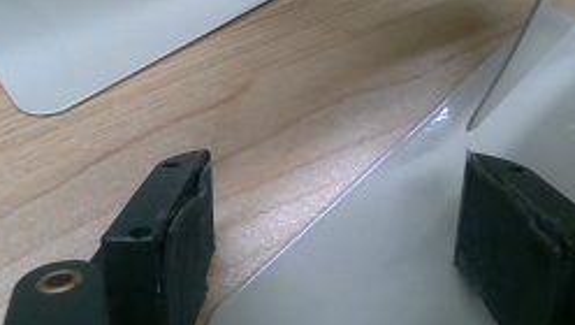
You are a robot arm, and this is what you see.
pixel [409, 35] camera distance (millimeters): 144
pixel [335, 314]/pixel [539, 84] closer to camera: pixel [335, 314]
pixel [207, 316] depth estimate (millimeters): 101
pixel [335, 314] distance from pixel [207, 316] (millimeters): 26
